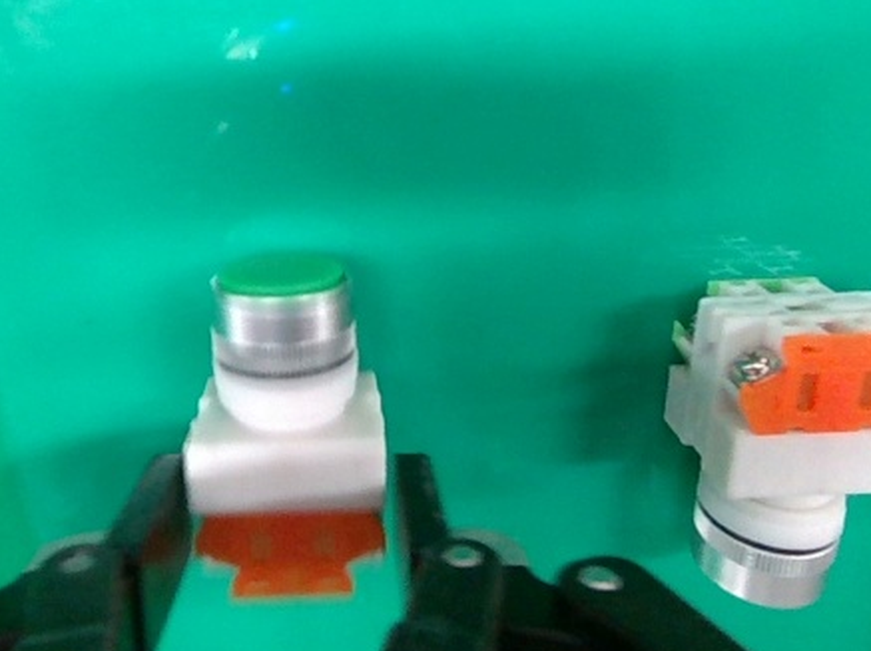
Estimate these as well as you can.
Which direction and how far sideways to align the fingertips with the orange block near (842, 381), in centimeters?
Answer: Right: 10.3 cm
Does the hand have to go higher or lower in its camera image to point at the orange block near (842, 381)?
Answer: Up
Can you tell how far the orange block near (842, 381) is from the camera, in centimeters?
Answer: 14.2 cm
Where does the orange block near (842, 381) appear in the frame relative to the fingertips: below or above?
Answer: Above
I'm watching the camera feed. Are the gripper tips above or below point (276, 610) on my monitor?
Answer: Above
